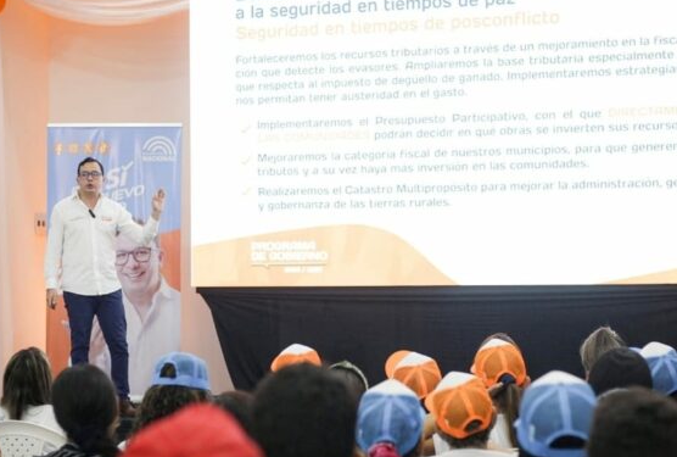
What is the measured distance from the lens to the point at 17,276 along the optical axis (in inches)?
299

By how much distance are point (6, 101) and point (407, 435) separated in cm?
578

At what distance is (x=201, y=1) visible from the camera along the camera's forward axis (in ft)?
22.4

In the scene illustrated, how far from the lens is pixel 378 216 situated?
6.57 metres

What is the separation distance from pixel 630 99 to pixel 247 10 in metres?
2.38

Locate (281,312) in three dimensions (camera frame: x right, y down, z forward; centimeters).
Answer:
(-36, 53, 682)

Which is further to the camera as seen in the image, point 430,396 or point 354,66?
point 354,66

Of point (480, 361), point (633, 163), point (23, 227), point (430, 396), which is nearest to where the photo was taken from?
point (430, 396)

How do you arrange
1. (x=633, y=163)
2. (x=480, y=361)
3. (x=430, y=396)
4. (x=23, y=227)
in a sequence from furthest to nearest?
(x=23, y=227), (x=633, y=163), (x=480, y=361), (x=430, y=396)

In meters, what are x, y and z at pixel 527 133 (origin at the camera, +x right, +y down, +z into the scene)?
(1.12, -0.56, 6.44)

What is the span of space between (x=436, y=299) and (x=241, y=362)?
1.36 metres

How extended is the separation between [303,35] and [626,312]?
2576 mm

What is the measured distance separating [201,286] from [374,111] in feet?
5.03

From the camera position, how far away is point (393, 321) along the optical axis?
22.0 ft

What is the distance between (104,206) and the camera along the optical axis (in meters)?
6.81

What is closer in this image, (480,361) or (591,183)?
(480,361)

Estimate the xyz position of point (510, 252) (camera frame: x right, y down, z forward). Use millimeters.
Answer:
(1027, 145, 6457)

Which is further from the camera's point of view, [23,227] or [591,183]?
[23,227]

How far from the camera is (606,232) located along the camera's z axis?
250 inches

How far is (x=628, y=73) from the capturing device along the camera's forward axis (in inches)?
250

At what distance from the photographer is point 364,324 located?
22.1 feet

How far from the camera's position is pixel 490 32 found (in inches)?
256

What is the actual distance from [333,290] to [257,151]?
980 mm
